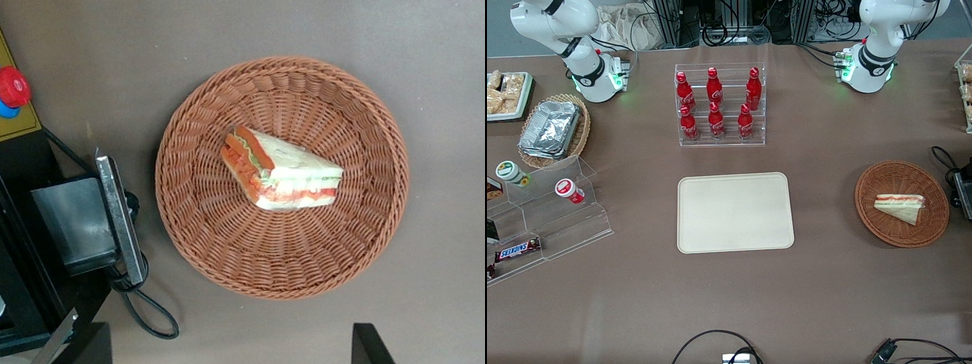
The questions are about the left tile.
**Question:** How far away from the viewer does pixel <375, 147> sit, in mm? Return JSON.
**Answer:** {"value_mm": 483}

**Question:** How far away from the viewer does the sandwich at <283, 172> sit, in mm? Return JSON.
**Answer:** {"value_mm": 396}

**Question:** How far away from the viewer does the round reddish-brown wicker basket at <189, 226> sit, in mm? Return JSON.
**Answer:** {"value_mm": 514}

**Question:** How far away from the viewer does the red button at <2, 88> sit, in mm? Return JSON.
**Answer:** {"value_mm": 424}

